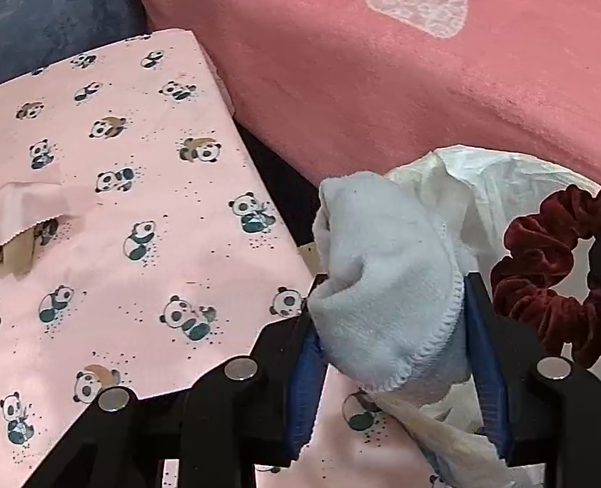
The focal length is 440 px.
[request] Estimate the true distance between the spot at (125, 419) and the spot at (361, 404). A rough figure will do.
[reply] 18 cm
[request] How far does the spot at (499, 474) lie from the point of view of this shot? A rough figure will do.
[reply] 19 cm
[request] Estimate how far from the lens the spot at (593, 16) is. A rough figure will do.
[reply] 40 cm
[request] which of the spot at (467, 454) and the spot at (361, 404) does the camera see from farther away
[reply] the spot at (361, 404)
[request] what depth is the spot at (225, 33) at
A rough figure will do.
[reply] 50 cm
